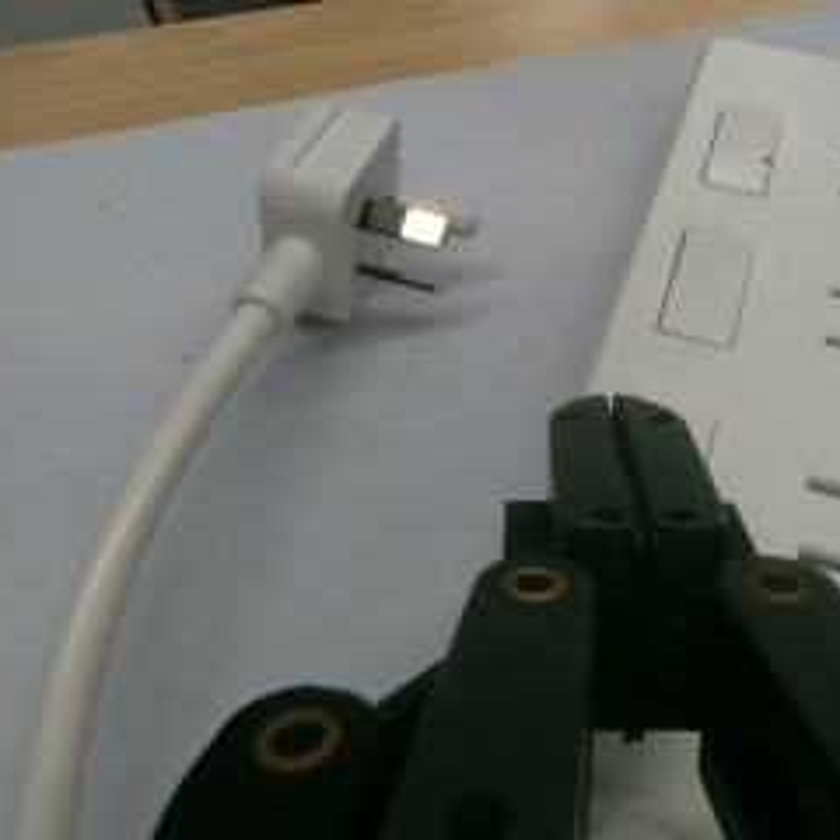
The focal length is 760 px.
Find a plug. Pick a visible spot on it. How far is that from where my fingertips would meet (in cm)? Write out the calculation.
Where the fingertips would meet: pixel (597, 470), depth ≈ 11.4 cm
Plug: pixel (334, 204), depth ≈ 14.0 cm
Ahead = object depth - fingertip depth = 14.0 - 11.4 = 2.6 cm
Right of the fingertips ≈ -4.6 cm
Down from the fingertips ≈ -4.7 cm
Distance = √(ahead² + right² + down²) = √(2.6² + (-4.6)² + (-4.7)²) = 7.1 cm
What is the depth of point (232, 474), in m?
0.145
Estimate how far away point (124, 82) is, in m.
0.254
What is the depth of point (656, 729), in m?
0.080
